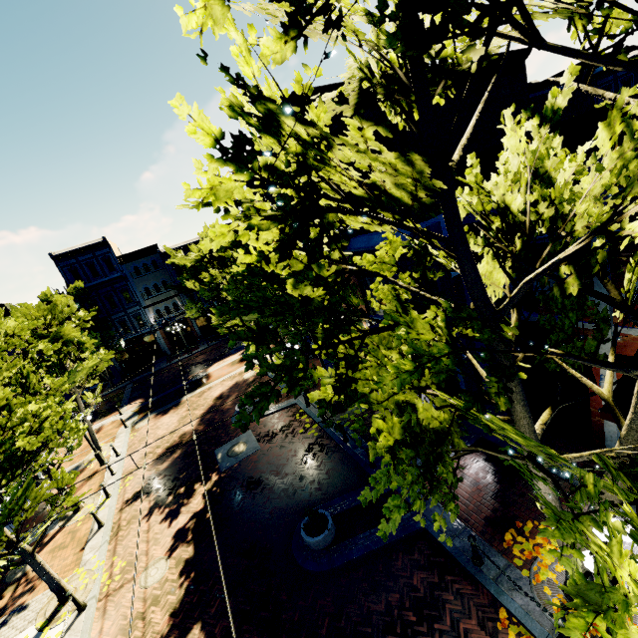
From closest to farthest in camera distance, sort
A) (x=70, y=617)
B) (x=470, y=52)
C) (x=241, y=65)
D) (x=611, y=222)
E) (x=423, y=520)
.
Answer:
(x=611, y=222), (x=470, y=52), (x=241, y=65), (x=423, y=520), (x=70, y=617)

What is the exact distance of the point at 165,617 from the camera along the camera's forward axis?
9.56 meters

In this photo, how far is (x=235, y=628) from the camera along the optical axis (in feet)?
28.5

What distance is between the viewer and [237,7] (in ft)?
13.7

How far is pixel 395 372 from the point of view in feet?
12.1

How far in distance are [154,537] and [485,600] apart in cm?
1180

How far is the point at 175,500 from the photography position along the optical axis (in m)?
14.2

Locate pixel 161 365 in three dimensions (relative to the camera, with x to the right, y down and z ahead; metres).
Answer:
(-17.04, 5.03, 34.62)

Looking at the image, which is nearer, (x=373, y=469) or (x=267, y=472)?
(x=373, y=469)

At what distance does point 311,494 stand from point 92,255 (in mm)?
34750

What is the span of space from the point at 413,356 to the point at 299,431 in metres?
6.74

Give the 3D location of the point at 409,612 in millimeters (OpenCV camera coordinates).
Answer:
(2191, 7129, 7746)

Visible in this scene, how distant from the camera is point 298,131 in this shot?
3621mm

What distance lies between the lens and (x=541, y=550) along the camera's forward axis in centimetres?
789

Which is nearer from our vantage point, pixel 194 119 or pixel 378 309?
pixel 194 119

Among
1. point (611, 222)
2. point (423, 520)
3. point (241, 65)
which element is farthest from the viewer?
point (423, 520)

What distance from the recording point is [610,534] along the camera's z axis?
3.11 m

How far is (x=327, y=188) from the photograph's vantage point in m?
5.00

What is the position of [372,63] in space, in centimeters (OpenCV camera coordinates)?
(89, -428, 534)

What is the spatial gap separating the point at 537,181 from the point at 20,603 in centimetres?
2040

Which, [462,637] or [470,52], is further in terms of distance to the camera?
[462,637]

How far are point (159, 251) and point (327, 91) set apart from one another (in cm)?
2873

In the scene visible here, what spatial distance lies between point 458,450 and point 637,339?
6.42 metres
